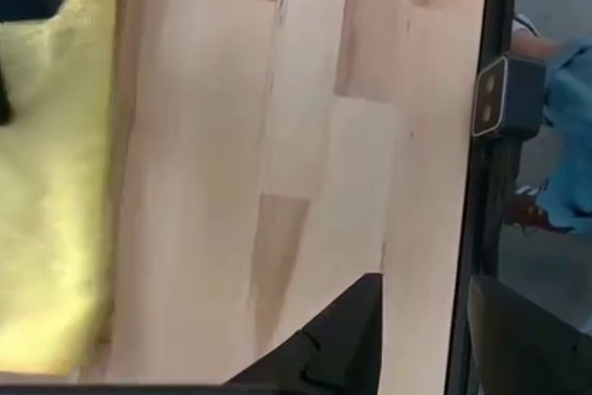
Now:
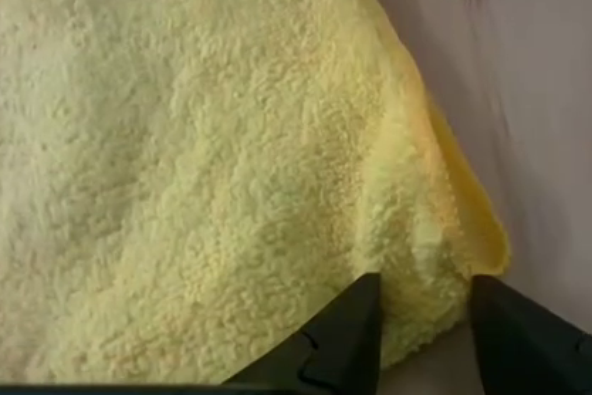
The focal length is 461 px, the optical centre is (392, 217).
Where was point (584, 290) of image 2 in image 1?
[276, 159]
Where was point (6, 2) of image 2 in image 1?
out of view
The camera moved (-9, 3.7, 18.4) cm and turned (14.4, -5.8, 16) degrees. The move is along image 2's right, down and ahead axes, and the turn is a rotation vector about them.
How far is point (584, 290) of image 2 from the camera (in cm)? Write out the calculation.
In image 1: (276, 159)
Lens distortion: small
Without the rotation = (276, 159) rotated by (-14.4, 5.8, -16) degrees = (328, 302)
Disparity in x = 328 - 584 = -256 px
Pixels from centre = 328 - 392 = -64 px
Depth = (focal length × move right - pixels from centre × move ahead) / disparity = (461 × (-9) - (-64) × 18.4) / (-256) = (-4149 - (-1177.6)) / (-256) = -2971.4 / (-256) = 11.6 cm
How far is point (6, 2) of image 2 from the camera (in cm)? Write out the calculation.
In image 1: out of view, so can't triangulate
Depth by eye ≈ 13.5 cm
